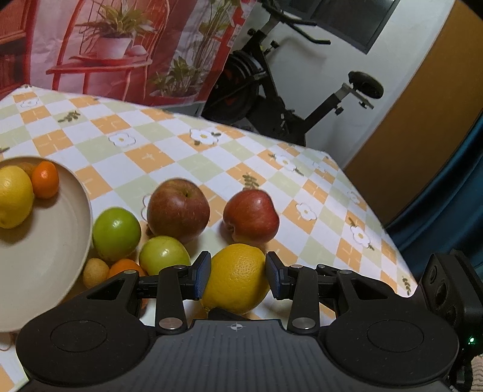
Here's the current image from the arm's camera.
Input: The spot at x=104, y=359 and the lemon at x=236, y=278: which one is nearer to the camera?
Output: The spot at x=104, y=359.
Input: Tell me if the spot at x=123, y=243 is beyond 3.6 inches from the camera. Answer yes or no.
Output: Yes.
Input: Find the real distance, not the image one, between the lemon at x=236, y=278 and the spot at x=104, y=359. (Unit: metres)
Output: Approx. 0.110 metres.
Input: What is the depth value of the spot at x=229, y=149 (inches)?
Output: Approx. 16.2 inches.
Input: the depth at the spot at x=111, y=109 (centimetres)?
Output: Approx. 35.2 centimetres.
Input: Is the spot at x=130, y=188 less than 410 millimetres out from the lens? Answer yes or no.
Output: Yes.
